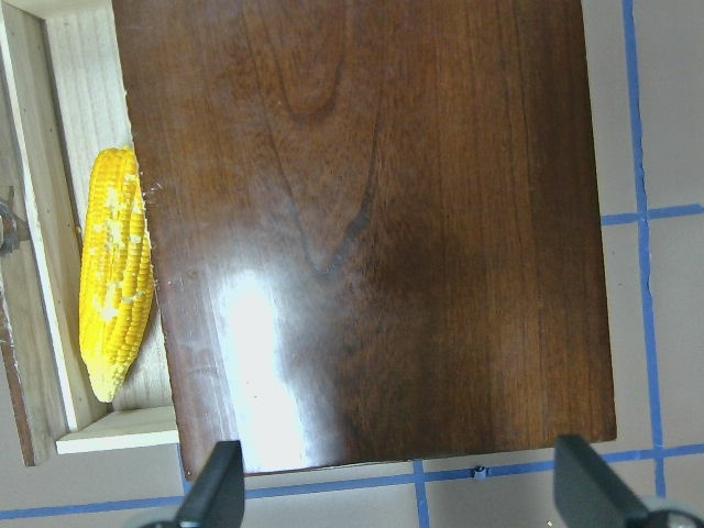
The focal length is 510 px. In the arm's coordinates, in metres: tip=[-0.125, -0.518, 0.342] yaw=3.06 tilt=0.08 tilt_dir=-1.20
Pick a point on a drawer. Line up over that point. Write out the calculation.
Drawer: pixel (64, 110)
Spot straight below the gripper: (386, 354)
Error right in the picture ≈ -0.238 m
Error up in the picture ≈ 0.171 m
Picture right, in the arm's axes = (cos(yaw), sin(yaw)) = (cos(3.06), sin(3.06)) = (-0.997, 0.082)
Picture up, in the arm's axes = (-sin(yaw), cos(yaw)) = (-0.082, -0.997)
Move = error right · picture right + error up · picture up = -0.238 · (-0.997, 0.082) + 0.171 · (-0.082, -0.997) = (0.223, -0.190) m
Goal = tip + move = (-0.125, -0.518) + (0.223, -0.190) = (0.098, -0.708) m
Length of the move = √(0.223² + (-0.190)²) = 0.293 m
Lined up already (within 0.02 m)? 0.293 ≥ 0.02, so no
